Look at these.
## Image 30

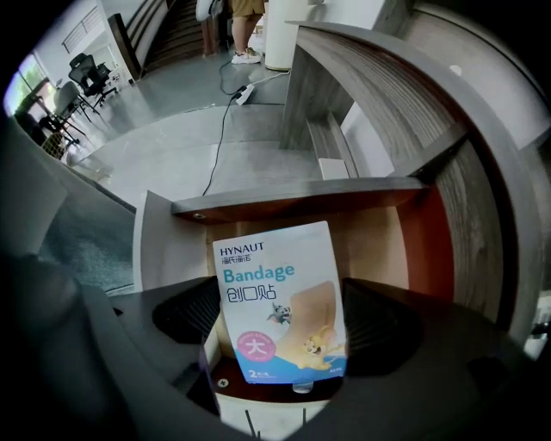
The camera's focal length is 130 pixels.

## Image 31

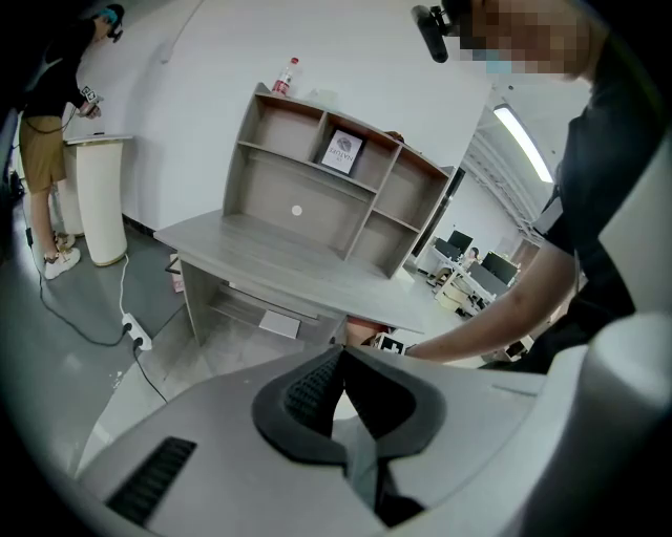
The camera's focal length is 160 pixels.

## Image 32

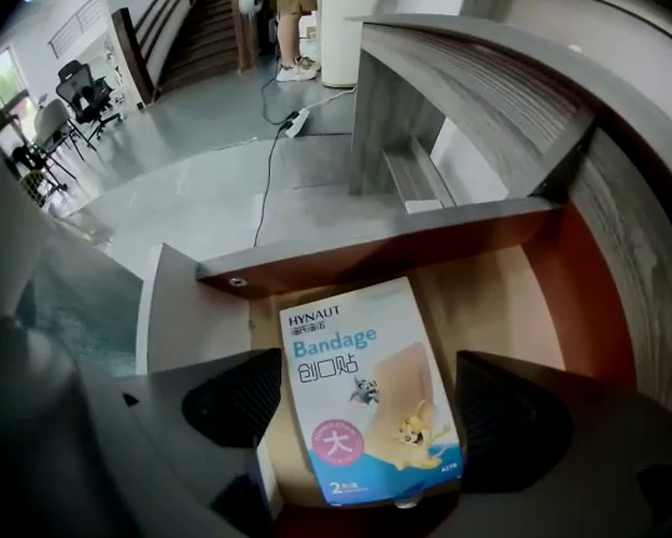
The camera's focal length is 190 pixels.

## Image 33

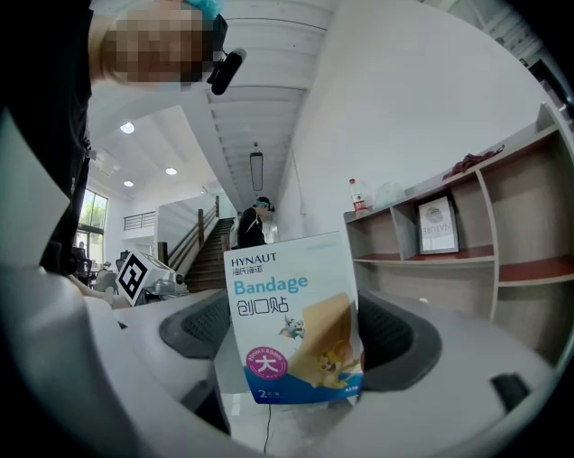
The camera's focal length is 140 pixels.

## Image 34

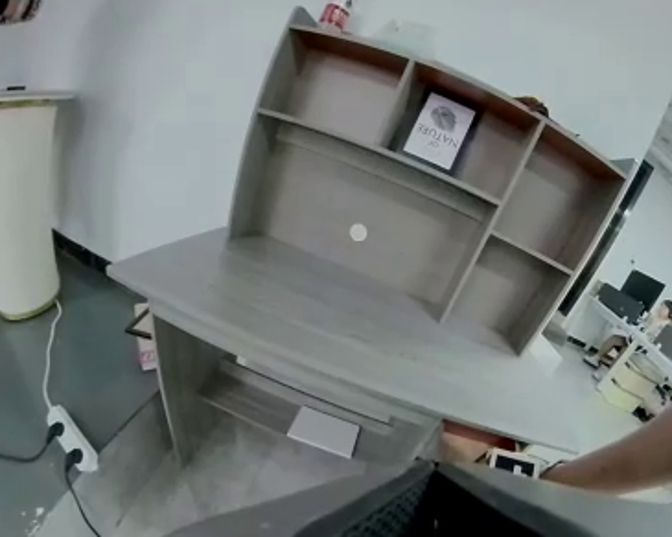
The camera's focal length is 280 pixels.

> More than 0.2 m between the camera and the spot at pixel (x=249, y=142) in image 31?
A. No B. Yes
B
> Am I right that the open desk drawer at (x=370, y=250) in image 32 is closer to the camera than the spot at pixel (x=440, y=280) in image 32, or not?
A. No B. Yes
B
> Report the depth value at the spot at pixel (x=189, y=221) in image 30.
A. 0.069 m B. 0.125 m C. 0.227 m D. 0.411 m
B
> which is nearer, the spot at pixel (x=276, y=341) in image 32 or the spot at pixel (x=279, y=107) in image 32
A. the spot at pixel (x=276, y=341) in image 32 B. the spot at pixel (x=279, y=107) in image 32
A
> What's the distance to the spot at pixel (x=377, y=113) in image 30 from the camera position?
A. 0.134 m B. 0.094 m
B
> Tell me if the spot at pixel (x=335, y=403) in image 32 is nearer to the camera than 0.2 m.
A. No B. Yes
B
